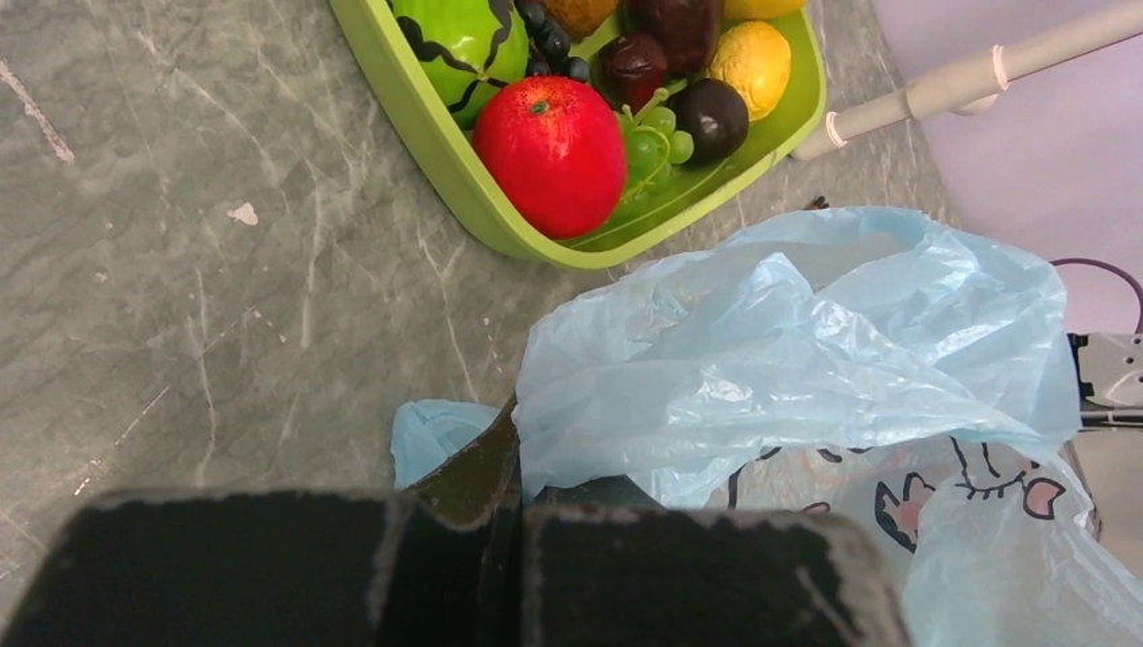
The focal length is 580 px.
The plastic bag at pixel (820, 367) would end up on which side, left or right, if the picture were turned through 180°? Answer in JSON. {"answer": "left"}
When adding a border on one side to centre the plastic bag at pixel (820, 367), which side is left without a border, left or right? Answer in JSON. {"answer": "left"}
